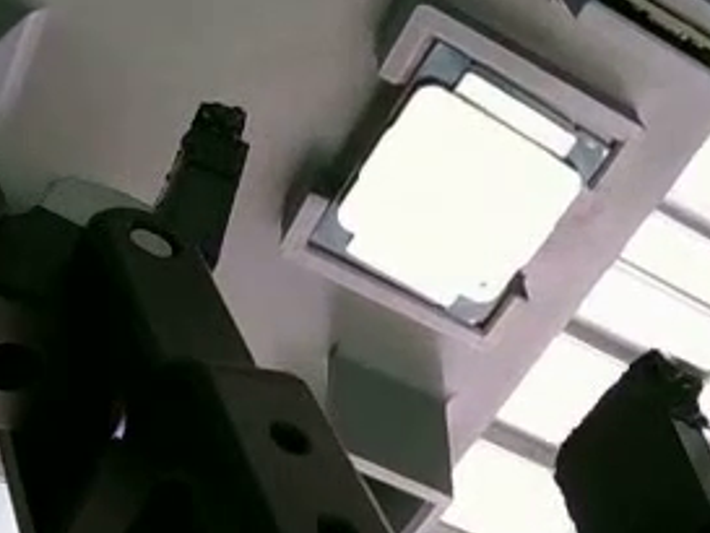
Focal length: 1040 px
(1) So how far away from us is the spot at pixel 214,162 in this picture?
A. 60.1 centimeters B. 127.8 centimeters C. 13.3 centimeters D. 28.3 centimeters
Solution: C
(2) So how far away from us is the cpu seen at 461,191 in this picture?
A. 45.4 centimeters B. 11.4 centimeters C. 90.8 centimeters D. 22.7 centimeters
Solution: D
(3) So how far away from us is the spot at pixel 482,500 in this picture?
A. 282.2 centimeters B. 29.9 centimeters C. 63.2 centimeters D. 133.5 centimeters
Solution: B
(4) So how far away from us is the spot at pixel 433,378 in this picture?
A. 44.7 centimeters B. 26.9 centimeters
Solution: B
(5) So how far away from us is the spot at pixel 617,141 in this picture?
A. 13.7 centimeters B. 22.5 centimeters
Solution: B
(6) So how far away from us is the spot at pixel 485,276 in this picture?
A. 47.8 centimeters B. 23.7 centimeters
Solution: B
